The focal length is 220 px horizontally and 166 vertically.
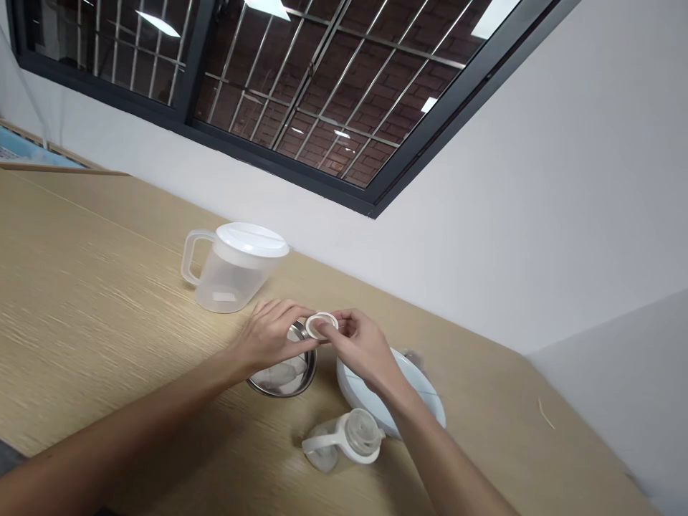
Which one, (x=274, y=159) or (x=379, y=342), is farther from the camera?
(x=274, y=159)

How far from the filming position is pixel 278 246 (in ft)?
1.228

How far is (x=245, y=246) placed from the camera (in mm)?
335

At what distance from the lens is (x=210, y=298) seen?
41.6cm

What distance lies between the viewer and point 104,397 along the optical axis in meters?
0.203

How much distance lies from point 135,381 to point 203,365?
0.335ft

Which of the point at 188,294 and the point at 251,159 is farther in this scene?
the point at 251,159

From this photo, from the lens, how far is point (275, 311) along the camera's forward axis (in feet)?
0.918

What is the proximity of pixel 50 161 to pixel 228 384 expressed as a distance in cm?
148.7

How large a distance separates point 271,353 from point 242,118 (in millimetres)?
2081

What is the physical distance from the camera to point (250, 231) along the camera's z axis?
35.6 centimetres

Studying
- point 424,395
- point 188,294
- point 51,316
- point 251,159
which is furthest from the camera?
point 251,159

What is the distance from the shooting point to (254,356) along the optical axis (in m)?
0.251

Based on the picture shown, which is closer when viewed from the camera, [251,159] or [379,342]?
[379,342]

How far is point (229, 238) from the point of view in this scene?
1.062 feet

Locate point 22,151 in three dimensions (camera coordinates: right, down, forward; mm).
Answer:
(-1447, -653, 673)

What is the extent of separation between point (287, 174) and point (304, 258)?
399 mm

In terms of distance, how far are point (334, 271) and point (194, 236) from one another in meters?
0.557

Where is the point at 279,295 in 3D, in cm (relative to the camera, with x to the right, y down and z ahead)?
(-17.3, 13.3, 57.5)

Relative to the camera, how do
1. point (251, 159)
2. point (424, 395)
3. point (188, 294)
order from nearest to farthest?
point (188, 294)
point (424, 395)
point (251, 159)

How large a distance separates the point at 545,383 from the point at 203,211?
1.391 meters

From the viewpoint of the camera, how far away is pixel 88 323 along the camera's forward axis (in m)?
0.251

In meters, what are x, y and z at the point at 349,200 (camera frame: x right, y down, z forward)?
(0.012, -0.263, 0.801)
